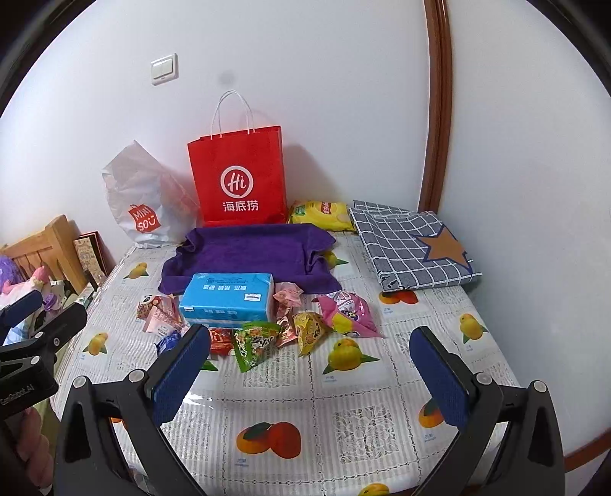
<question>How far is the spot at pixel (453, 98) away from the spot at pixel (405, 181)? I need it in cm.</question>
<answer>32.6 centimetres</answer>
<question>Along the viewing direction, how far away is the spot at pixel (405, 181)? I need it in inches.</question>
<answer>27.1 inches</answer>
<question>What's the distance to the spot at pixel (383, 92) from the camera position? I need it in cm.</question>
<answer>52.1 centimetres</answer>
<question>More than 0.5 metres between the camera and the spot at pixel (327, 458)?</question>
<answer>nope</answer>
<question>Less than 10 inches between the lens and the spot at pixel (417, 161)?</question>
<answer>nope</answer>
